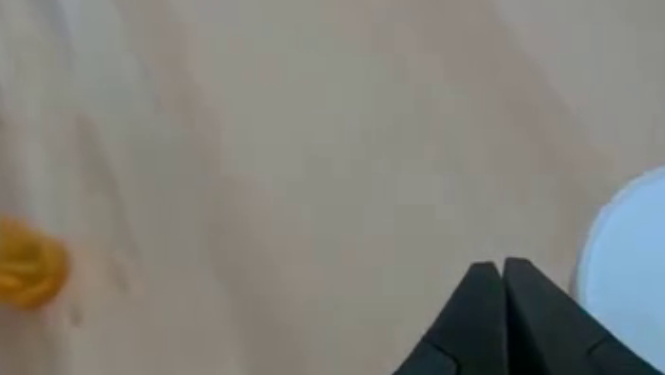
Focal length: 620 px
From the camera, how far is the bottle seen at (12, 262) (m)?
0.312 meters.
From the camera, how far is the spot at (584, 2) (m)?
0.178 meters.
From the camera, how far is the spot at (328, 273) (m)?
0.161 meters.
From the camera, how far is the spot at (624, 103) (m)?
0.163 meters.
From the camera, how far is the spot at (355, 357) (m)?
0.152 meters.
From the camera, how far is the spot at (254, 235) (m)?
0.170 meters.
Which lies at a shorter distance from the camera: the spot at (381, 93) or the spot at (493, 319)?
The spot at (493, 319).
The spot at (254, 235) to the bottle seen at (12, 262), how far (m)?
0.191 meters.
